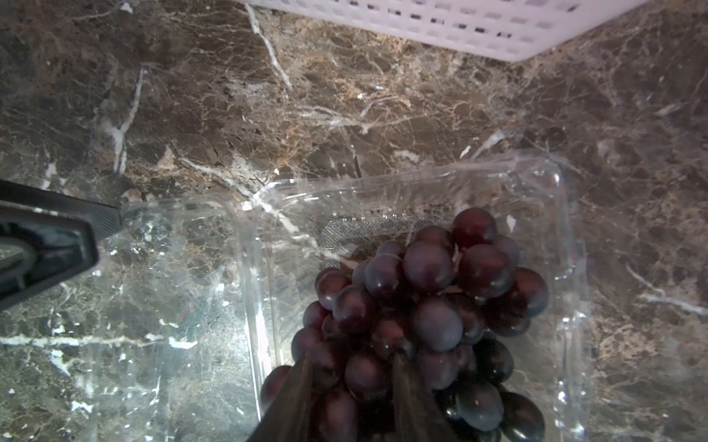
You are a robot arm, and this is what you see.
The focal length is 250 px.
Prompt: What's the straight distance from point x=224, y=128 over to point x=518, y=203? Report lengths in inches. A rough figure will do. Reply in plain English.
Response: The distance separating point x=224, y=128 and point x=518, y=203 is roughly 8 inches.

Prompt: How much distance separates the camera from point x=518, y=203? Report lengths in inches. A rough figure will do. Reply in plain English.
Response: The z-distance from the camera to point x=518, y=203 is 6 inches.

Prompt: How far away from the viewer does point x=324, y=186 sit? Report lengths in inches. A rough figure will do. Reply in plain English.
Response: In this image, the depth of point x=324, y=186 is roughly 6 inches.

